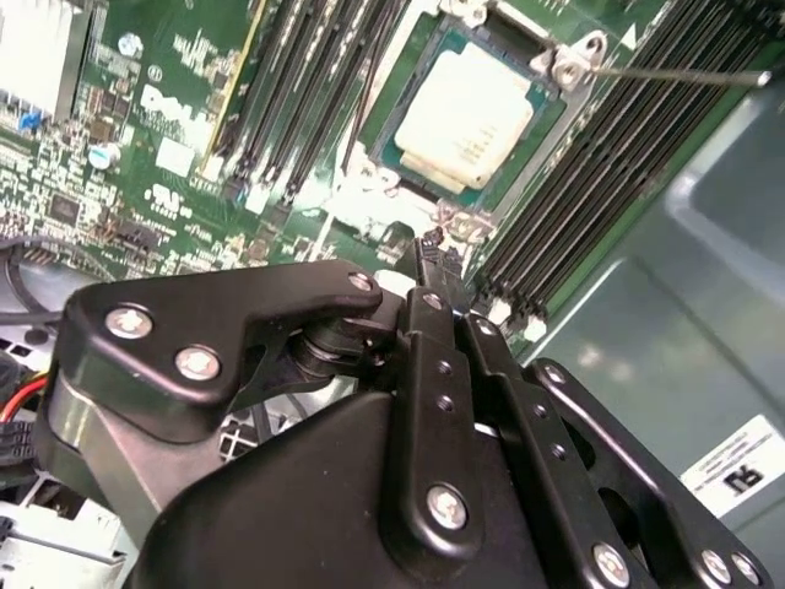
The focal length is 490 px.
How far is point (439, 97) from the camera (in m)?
0.178
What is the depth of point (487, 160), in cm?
19.0
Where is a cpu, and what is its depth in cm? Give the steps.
Location: (466, 115)
Edges: (430, 179), (500, 62)
Size in the image = √((500 - 430)² + (179 - 62)²) = 136 px
Real size ≈ 4.9 cm
Depth = focal length × real size / size in the image = 490 × 4.9 / 136 = 17.7 cm
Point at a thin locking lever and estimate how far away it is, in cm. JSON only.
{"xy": [675, 74], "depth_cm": 13.8}
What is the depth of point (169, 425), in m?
0.067
